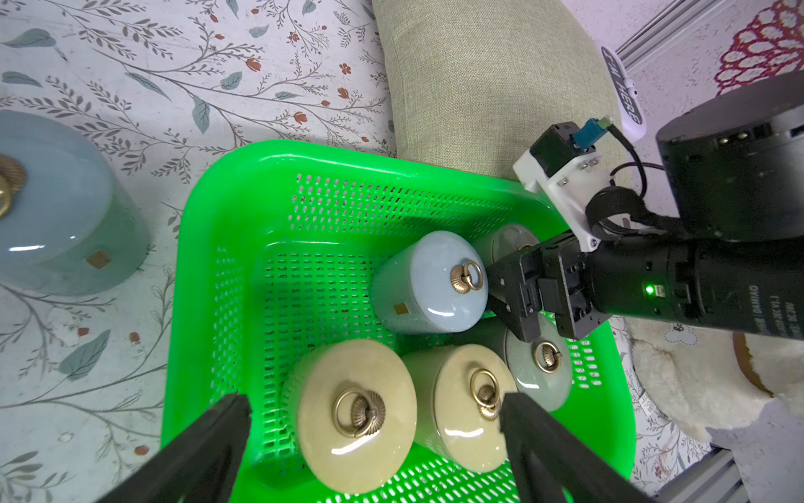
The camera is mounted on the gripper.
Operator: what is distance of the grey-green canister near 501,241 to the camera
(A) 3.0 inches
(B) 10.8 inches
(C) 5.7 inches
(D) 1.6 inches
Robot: B
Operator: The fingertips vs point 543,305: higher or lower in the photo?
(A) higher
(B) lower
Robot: B
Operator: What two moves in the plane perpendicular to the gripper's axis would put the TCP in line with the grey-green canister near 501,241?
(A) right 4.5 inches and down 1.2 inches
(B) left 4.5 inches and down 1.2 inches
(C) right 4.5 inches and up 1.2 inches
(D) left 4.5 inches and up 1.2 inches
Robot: A
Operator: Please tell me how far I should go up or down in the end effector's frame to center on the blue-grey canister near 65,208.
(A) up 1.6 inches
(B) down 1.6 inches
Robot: A
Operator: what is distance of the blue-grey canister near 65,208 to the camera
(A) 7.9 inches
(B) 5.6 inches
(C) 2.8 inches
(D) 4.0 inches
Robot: B
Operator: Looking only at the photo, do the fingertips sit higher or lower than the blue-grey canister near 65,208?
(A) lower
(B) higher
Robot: A
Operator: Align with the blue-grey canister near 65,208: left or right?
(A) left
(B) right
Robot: A
